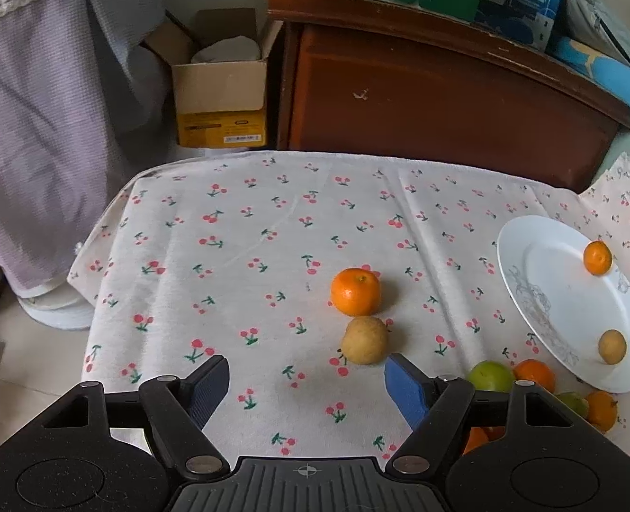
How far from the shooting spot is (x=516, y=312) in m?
0.25

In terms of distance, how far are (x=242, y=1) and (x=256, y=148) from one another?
35.6cm

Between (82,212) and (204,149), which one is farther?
(204,149)

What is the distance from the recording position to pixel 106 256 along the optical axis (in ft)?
1.05

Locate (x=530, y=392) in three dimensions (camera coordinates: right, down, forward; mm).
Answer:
(61, 37, 80)

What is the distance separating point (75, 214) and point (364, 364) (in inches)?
16.91

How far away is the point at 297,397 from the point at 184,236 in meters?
0.15

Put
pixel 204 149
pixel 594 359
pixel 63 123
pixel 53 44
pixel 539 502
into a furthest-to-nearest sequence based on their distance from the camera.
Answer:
pixel 204 149 > pixel 63 123 > pixel 53 44 > pixel 594 359 > pixel 539 502

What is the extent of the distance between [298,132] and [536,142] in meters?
0.30

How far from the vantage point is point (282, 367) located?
19.5cm

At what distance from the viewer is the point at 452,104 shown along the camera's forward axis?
331 millimetres

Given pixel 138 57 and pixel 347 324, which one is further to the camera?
pixel 138 57

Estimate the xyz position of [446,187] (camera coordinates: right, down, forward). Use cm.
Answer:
(13.9, -7.4, 35.3)

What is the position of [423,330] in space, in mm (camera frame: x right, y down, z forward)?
(73, 49, 227)

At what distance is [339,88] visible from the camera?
31.6 cm

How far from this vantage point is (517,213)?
349 mm

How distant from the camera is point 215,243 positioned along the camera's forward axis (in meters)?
0.26

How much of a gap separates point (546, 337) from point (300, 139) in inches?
11.59

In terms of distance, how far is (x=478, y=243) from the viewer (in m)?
0.30

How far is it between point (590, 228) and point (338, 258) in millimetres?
368

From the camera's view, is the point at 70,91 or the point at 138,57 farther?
the point at 138,57

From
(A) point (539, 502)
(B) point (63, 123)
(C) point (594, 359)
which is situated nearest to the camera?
(A) point (539, 502)

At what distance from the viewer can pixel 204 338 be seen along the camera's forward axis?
200 mm
